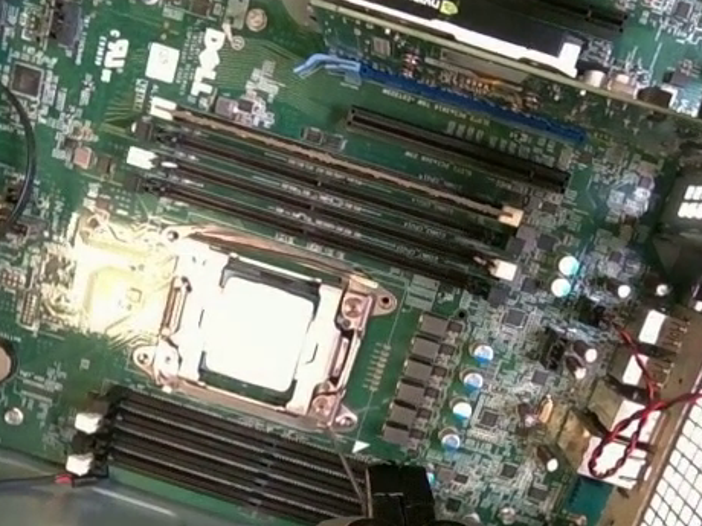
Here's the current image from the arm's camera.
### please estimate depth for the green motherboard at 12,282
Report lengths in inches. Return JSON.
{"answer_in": 10.4}

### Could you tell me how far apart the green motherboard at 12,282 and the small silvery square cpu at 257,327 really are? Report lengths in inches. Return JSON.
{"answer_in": 4.4}

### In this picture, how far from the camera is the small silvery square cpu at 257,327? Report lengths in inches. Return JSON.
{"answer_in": 9.9}

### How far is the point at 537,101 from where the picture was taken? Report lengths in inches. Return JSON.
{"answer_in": 7.7}

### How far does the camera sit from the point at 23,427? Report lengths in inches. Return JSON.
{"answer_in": 10.8}

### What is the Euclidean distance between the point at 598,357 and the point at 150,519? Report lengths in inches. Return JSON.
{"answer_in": 8.2}

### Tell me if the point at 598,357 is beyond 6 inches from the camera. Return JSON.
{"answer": true}

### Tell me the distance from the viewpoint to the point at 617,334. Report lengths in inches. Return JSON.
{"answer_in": 9.9}

